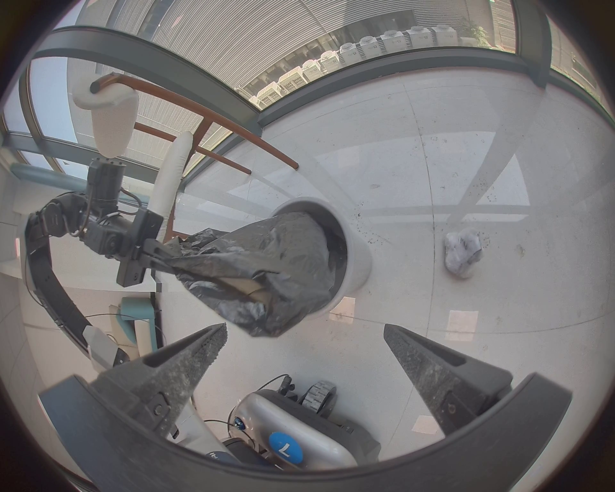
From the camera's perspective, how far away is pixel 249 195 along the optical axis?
82.8 centimetres

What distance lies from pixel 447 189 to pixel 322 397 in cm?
66.5

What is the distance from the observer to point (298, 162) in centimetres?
66.2

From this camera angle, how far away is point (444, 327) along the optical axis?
31.7cm

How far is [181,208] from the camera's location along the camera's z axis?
1609 mm

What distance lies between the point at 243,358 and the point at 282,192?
823 mm

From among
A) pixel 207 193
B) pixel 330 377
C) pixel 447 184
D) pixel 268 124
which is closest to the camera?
pixel 447 184

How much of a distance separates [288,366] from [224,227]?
81.4 centimetres

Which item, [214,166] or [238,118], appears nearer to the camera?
[238,118]

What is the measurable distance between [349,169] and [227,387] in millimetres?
1316

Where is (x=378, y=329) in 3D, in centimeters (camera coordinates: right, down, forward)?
(20.3, 22.9, 41.3)

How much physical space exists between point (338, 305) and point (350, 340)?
11.1 centimetres

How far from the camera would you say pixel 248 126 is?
0.787m

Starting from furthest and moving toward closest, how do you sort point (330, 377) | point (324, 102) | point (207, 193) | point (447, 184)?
point (207, 193), point (324, 102), point (330, 377), point (447, 184)

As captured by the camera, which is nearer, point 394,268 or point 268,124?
point 394,268

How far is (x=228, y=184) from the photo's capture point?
988 millimetres

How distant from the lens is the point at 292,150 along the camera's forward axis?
69.0 centimetres

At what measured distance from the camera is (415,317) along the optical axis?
0.365 meters

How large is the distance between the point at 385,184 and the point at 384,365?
1.733 ft

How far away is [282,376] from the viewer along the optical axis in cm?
56.0

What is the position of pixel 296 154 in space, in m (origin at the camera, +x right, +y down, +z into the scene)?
(-0.045, -0.409, 0.676)

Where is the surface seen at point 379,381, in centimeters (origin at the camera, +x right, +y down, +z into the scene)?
(21.2, 39.1, 37.7)

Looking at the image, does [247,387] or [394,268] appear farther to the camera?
[247,387]
